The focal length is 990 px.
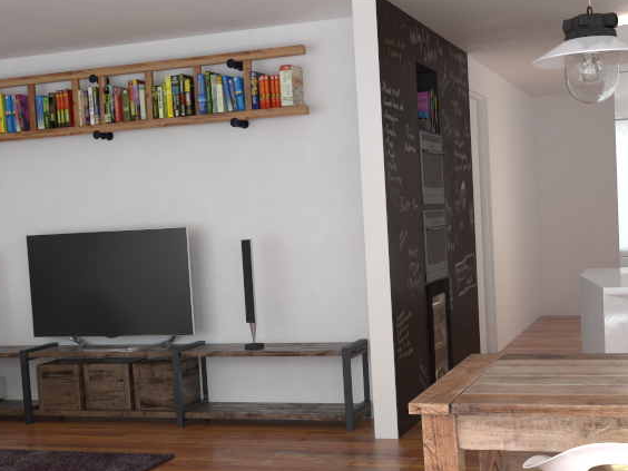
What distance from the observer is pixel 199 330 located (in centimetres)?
661

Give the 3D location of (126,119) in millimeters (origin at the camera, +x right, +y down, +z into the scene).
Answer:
(-1231, -757, 6581)

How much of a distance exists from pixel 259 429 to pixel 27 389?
5.60 feet

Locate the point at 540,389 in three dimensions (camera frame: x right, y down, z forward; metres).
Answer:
(0.69, 0.47, 2.98)

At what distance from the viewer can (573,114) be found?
11110 millimetres

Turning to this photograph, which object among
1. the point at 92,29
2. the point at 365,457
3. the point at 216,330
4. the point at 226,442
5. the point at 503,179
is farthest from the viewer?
the point at 503,179

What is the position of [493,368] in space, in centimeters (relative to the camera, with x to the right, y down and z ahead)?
(63, 46, 342)

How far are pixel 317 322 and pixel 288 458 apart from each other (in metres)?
1.22

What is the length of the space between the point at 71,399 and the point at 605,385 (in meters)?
4.45

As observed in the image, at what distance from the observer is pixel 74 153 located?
22.6ft

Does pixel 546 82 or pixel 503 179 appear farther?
pixel 546 82

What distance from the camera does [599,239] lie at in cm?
1106

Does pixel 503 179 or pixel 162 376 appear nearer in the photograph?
pixel 162 376

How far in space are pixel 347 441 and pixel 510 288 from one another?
4213 millimetres

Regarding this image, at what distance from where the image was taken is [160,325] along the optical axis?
6.50 meters

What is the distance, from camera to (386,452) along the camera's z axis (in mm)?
5282

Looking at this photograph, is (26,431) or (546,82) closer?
(26,431)

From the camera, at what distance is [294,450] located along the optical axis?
17.9 ft

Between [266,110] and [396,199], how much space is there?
107cm

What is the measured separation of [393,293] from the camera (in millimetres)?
5605

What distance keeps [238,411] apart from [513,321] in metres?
4.11

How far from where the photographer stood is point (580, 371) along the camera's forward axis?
10.7 ft

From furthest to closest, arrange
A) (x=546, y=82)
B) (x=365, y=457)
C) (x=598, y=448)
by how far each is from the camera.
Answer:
(x=546, y=82)
(x=365, y=457)
(x=598, y=448)
